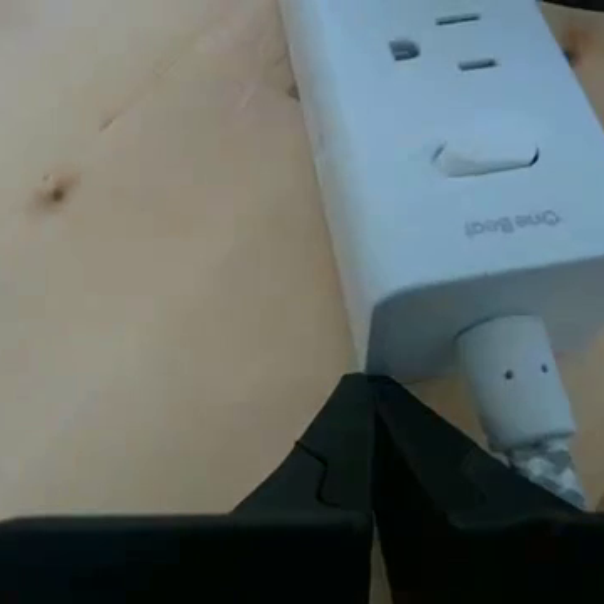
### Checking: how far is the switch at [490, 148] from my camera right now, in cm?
9 centimeters

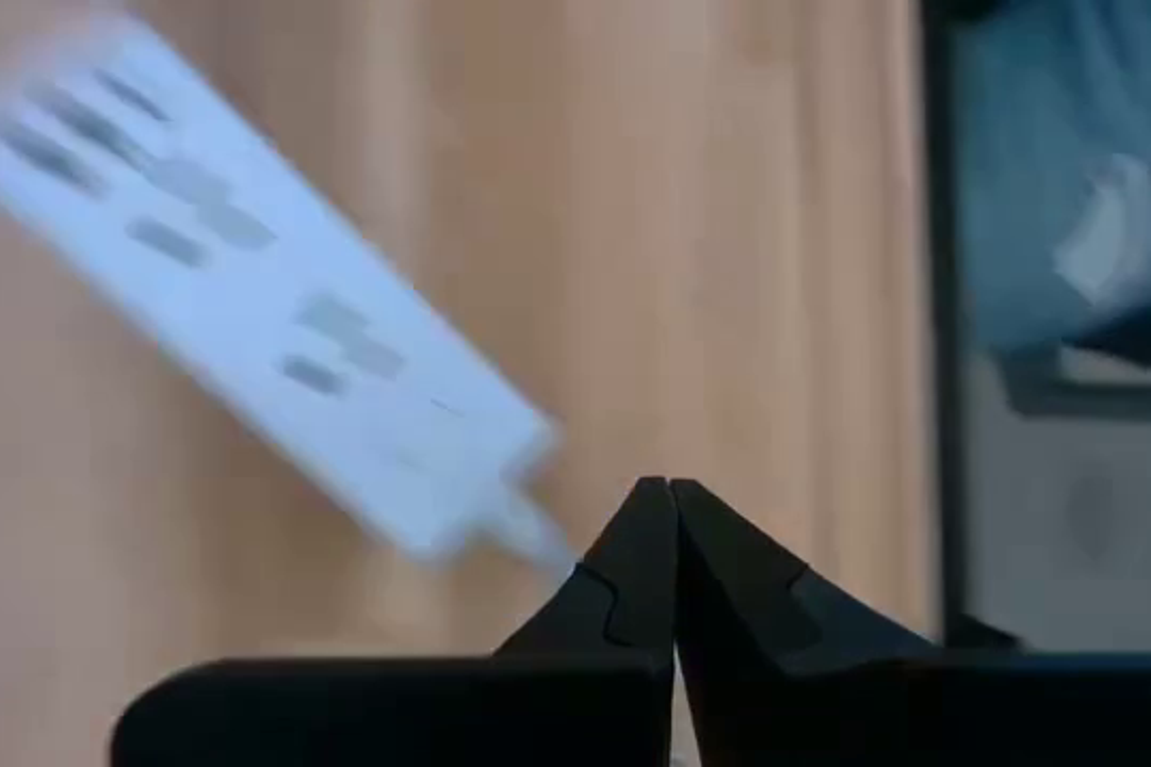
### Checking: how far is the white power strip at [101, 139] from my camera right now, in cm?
19 centimeters

